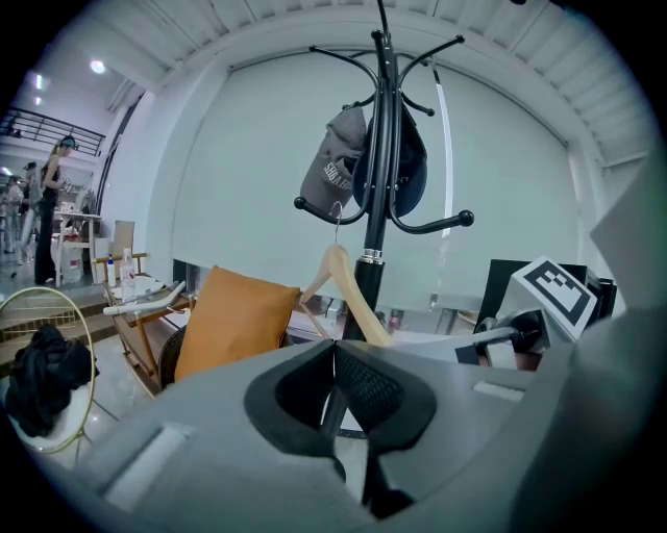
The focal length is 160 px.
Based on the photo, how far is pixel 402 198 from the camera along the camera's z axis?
0.883 ft

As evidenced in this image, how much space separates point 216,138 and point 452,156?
151.7cm

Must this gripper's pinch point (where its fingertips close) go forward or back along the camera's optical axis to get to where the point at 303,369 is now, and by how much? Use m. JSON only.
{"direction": "back", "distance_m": 0.037}

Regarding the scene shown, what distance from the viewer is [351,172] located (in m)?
0.279

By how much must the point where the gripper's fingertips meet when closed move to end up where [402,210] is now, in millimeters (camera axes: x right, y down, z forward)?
(116, -149, 148)

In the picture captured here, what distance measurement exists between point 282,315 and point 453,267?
2.635ft

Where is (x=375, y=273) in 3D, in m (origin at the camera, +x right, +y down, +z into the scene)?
(0.070, 0.014, 0.251)

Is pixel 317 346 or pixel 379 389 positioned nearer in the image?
pixel 379 389

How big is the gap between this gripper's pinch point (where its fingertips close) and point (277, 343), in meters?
0.476

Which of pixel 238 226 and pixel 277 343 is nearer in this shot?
pixel 277 343

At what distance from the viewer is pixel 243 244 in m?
0.797

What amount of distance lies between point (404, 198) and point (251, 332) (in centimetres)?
55.9

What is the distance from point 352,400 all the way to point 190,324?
659 mm

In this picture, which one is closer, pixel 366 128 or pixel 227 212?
pixel 366 128

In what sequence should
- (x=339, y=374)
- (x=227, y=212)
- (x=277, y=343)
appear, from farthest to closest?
(x=227, y=212), (x=277, y=343), (x=339, y=374)

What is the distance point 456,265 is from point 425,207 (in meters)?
0.330

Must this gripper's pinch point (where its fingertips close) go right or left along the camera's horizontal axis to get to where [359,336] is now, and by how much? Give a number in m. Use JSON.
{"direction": "right", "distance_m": 0.038}

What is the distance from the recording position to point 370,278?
0.251 m

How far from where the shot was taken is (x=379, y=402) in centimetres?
6.1

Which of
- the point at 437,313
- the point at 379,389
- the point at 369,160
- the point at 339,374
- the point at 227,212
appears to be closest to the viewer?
the point at 379,389

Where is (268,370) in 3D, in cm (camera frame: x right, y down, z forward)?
(-3.1, 5.2, 6.5)

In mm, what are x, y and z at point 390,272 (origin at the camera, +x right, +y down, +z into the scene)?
(269, 36, 707)

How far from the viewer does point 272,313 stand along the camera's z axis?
497 mm

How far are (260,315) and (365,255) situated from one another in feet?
1.363

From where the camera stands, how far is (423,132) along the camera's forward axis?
0.632 meters

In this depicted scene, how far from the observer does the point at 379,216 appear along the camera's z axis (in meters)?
0.248

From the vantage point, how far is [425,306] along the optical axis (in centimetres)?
69.7
